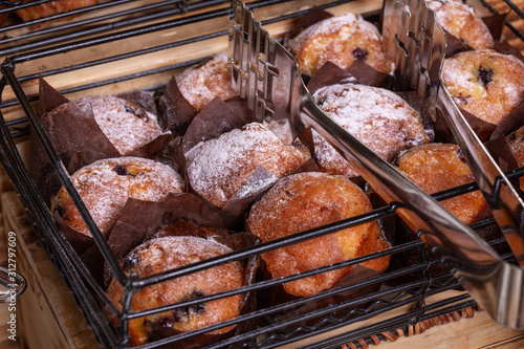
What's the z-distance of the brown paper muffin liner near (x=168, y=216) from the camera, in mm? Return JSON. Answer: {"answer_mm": 529}
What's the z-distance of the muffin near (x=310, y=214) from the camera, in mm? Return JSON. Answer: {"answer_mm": 514}
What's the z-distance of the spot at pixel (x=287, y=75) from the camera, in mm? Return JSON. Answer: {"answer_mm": 560}
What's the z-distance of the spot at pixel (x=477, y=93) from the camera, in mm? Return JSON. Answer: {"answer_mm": 606}
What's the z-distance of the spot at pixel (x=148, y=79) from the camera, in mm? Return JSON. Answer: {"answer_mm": 671}
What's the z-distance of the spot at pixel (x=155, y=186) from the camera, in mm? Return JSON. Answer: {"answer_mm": 552}
